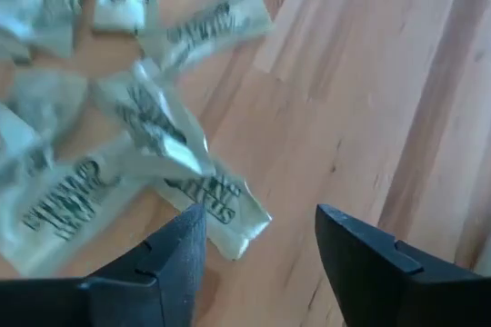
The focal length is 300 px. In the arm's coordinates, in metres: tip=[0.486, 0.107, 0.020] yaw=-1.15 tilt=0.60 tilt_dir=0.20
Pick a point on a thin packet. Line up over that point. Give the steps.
Thin packet: at (238, 218)
Where the gripper would land: (255, 216)
Error right in the picture ≈ -0.007 m
Error up in the picture ≈ -0.001 m
Picture right, in the arm's axes = (cos(yaw), sin(yaw)) = (cos(-1.15), sin(-1.15)) = (0.408, -0.913)
Picture up, in the arm's axes = (-sin(yaw), cos(yaw)) = (0.913, 0.408)
Move = error right * picture right + error up * picture up = -0.007 * (0.408, -0.913) + (-0.001) * (0.913, 0.408) = (-0.004, 0.006) m
Target = tip + move = (0.486, 0.107) + (-0.004, 0.006) = (0.482, 0.113) m
Length of the move = sqrt((-0.004)^2 + 0.006^2) = 0.007 m
Already lined up (within 0.02 m)? 0.007 < 0.02, so yes
